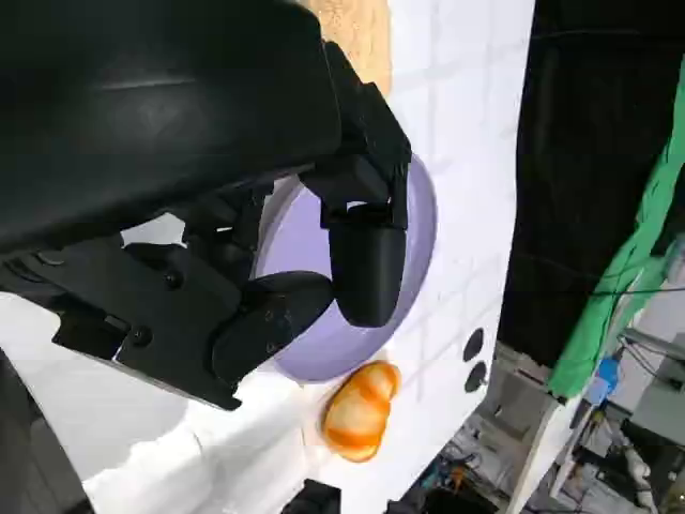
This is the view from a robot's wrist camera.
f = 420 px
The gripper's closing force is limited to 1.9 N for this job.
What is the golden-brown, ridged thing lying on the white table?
A bread roll shaped like a croissant

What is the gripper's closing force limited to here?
1.9 N

Is the spot at 353,32 or is the plate at 423,214 the farther one from the camera?
plate

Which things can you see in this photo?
A black gripper, a round plate, a croissant-like roll, a white table, part of a wooden board, green material and background clutter.

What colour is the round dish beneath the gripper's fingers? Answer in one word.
Purple

Identify the one closer to the camera: the point at 265,481 or the point at 425,335.
point at 265,481

Determine whether the point at 410,105 is positioned at a distance of less than 20 cm from the camera. Return a boolean.
False

